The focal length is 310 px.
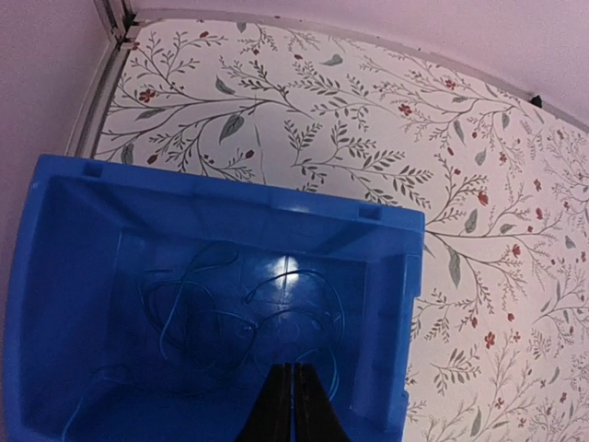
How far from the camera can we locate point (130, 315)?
213 millimetres

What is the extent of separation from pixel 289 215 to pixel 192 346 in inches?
5.55

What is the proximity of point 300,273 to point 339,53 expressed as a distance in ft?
0.772

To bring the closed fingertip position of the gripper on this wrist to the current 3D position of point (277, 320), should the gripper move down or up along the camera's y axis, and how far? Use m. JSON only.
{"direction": "down", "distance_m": 0.028}

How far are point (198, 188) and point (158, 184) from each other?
0.019 m

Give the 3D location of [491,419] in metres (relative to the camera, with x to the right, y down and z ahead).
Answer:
(0.214, 0.217, 0.240)

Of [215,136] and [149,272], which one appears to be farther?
[215,136]

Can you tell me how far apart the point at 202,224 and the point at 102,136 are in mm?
154

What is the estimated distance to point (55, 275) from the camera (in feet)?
0.446

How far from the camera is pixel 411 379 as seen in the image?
0.240 meters

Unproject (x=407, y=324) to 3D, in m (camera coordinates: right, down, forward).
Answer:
(0.078, 0.073, 0.194)

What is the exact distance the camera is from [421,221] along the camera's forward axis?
15.1cm

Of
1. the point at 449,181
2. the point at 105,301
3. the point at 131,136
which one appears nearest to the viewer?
the point at 105,301

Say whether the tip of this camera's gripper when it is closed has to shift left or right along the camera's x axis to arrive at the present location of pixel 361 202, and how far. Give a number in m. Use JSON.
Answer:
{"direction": "right", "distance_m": 0.033}

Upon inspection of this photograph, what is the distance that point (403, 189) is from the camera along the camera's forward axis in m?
0.280

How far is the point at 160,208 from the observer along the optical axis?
0.533 feet

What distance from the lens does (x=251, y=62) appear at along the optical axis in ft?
0.941

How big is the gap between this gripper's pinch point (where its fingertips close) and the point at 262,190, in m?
0.080

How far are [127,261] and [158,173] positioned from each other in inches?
4.84

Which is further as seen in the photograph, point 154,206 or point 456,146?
point 456,146

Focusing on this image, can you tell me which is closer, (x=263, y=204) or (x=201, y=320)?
(x=263, y=204)

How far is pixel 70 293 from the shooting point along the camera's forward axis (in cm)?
15.2

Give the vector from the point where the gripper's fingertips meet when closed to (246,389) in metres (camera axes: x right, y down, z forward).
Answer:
(-0.035, 0.080, 0.121)

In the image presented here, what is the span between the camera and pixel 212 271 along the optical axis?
23.2cm

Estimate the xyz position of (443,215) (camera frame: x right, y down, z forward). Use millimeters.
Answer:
(147, -1, 281)

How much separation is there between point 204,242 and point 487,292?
27.4 cm

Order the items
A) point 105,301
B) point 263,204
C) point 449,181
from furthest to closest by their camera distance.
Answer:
point 449,181 → point 105,301 → point 263,204
